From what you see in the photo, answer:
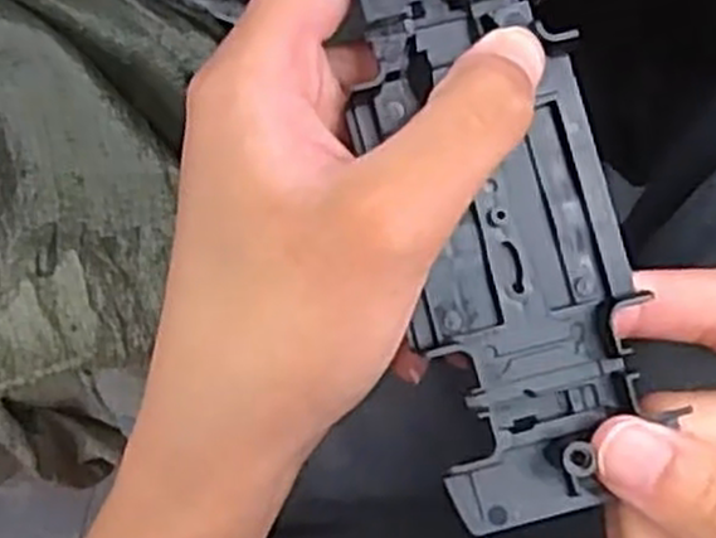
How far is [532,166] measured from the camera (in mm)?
204

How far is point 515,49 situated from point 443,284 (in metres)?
0.048

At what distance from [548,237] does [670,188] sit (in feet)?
1.095

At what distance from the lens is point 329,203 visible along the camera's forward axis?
0.581 feet

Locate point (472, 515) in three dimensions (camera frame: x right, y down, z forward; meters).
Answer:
(0.022, 0.049, 0.195)

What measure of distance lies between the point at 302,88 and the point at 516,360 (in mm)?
69

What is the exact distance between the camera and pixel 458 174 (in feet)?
0.575

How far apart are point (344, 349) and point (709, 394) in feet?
0.266

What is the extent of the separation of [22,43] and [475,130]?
0.562 m

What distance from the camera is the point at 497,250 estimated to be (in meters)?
0.200

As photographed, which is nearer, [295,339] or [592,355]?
[295,339]

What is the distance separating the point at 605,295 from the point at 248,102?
82mm

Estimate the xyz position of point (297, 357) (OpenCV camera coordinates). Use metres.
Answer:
(-0.012, 0.016, 0.179)

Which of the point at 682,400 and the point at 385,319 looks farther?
the point at 682,400

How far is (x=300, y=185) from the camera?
7.14 inches

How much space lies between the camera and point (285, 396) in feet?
0.594

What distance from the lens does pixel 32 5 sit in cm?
67.4

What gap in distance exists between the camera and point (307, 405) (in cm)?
18.3

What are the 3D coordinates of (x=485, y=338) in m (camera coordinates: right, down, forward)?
(0.025, 0.014, 0.198)

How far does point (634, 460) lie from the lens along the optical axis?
190mm
